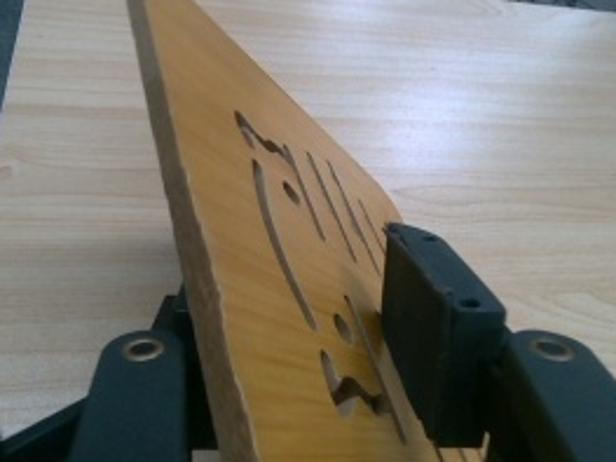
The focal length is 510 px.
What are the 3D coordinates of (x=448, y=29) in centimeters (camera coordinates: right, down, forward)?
(8.8, -12.7, 32.9)

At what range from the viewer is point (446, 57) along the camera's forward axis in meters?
0.31

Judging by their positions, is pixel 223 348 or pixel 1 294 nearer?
pixel 223 348

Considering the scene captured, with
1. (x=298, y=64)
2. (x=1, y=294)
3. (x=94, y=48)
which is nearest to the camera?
(x=1, y=294)

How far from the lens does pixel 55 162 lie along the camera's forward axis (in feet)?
0.62

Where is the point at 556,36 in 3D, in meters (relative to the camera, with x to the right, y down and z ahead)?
(0.168, -0.132, 0.361)

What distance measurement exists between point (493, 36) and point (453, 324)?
31.0cm

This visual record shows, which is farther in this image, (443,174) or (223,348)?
(443,174)

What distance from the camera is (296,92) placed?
0.25 m

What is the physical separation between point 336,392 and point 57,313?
110 millimetres

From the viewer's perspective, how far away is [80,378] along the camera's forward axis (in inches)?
5.57

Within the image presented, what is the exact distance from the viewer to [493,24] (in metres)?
0.35

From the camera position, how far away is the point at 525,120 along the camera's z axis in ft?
0.94

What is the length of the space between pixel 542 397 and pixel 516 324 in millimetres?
140

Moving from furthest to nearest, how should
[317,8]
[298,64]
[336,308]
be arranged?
1. [317,8]
2. [298,64]
3. [336,308]

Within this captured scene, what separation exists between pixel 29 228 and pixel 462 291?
0.15m

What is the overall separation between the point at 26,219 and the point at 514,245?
0.633 ft

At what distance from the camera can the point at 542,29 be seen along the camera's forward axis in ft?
1.19

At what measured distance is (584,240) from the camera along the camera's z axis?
23.7 centimetres

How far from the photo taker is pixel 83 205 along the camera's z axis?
0.18 m

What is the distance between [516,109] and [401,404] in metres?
0.24

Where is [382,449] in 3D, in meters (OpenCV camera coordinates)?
(0.012, 0.036, 0.084)
